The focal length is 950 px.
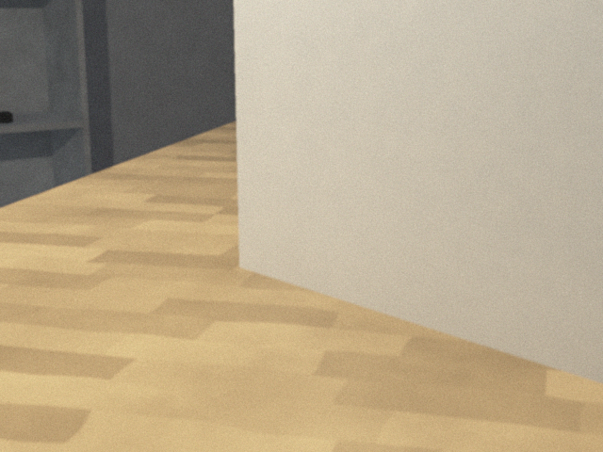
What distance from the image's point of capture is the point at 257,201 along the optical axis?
0.398 meters

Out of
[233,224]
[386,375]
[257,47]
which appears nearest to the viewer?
[386,375]

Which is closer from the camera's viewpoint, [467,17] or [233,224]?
[467,17]

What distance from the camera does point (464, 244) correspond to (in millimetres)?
318

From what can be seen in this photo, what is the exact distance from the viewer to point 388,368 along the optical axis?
0.299 m

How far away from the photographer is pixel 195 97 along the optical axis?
2760 millimetres

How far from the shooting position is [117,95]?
8.635 feet

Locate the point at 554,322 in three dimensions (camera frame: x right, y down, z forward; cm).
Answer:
(7.9, 3.0, 29.6)

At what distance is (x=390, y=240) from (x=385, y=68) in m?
0.062

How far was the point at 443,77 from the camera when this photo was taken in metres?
0.314

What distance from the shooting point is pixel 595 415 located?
0.868 ft

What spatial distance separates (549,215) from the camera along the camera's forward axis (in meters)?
0.291

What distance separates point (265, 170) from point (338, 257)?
0.171ft

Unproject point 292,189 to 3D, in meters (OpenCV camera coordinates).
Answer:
(-0.004, -0.015, 0.380)

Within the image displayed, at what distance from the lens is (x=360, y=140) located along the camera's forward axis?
34.7 centimetres

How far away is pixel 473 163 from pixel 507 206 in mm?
19

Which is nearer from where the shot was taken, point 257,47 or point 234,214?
point 257,47

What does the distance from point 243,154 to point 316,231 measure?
0.052 m

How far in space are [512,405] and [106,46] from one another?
2.452 m

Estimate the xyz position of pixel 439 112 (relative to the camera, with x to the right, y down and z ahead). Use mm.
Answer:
(46, -38, 317)

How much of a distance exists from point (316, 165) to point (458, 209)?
0.071 m

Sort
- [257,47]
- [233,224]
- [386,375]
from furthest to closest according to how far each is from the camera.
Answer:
[233,224] → [257,47] → [386,375]
